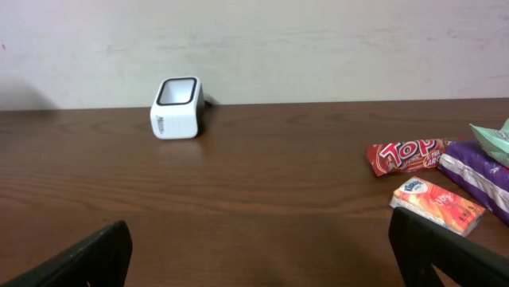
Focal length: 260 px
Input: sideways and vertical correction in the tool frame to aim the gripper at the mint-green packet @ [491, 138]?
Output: In the gripper's own frame, pointing the fingers straight at the mint-green packet @ [491, 138] calls for a shift of 0.260m to the right and 0.040m down.
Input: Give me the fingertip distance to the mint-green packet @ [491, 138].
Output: From the fingertips, the distance to the mint-green packet @ [491, 138] comes to 0.321m.
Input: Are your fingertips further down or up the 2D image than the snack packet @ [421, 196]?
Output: The fingertips are further down in the 2D image.
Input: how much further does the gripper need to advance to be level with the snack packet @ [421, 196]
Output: The forward offset of the snack packet @ [421, 196] from the gripper's fingertips along the tool axis is 0.165m.
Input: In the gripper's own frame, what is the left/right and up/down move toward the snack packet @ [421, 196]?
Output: To center the snack packet @ [421, 196] on the tool axis, the gripper moves 0.188m to the right and 0.102m down.
